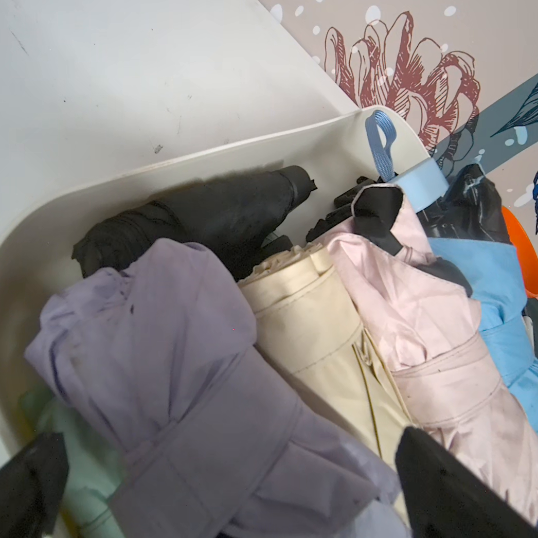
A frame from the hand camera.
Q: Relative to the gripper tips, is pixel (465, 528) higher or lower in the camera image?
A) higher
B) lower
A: B
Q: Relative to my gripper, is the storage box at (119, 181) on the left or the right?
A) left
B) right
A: A
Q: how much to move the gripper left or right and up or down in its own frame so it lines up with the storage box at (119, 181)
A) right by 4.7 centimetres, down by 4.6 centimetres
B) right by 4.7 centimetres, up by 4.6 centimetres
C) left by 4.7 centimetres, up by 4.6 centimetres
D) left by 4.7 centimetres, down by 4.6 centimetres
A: C
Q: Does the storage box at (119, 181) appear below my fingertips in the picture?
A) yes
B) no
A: B
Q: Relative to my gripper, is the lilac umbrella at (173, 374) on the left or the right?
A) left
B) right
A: A
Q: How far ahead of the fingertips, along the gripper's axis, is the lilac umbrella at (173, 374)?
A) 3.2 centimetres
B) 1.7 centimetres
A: B
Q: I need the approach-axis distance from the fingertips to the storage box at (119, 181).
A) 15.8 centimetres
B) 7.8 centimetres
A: B
